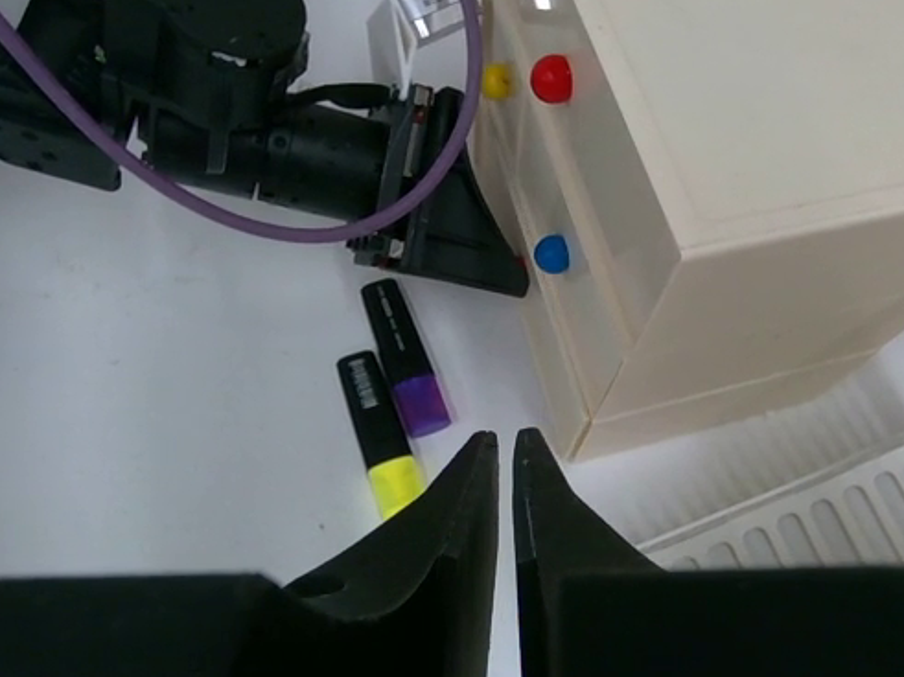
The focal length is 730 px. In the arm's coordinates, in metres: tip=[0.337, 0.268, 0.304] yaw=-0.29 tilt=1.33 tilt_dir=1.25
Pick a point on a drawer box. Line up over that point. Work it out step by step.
Drawer box: at (814, 126)
Going straight down, the gripper lands at: (461, 609)
Gap right in the image ≈ 0.104 m
Gap up in the image ≈ 0.126 m
Image right, in the arm's axes = (cos(yaw), sin(yaw)) = (cos(-0.29), sin(-0.29)) = (0.958, -0.286)
Image up, in the arm's axes = (-sin(yaw), cos(yaw)) = (0.286, 0.958)
Move = gap right * image right + gap up * image up = 0.104 * (0.958, -0.286) + 0.126 * (0.286, 0.958) = (0.136, 0.091) m
Target = tip + move = (0.337, 0.268) + (0.136, 0.091) = (0.473, 0.359) m
Length of the move = sqrt(0.136^2 + 0.091^2) = 0.164 m
Lined up already (within 0.02 m)? 0.164 >= 0.02, so no
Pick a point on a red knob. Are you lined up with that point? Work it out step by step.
Red knob: at (553, 85)
Going straight down, the gripper lands at: (461, 609)
Gap right in the image ≈ 0.022 m
Gap up in the image ≈ 0.174 m
Image right, in the arm's axes = (cos(yaw), sin(yaw)) = (cos(-0.29), sin(-0.29)) = (0.958, -0.286)
Image up, in the arm's axes = (-sin(yaw), cos(yaw)) = (0.286, 0.958)
Move = gap right * image right + gap up * image up = 0.022 * (0.958, -0.286) + 0.174 * (0.286, 0.958) = (0.071, 0.160) m
Target = tip + move = (0.337, 0.268) + (0.071, 0.160) = (0.408, 0.428) m
Length of the move = sqrt(0.071^2 + 0.160^2) = 0.175 m
Lined up (within 0.02 m)? 0.175 >= 0.02, so no
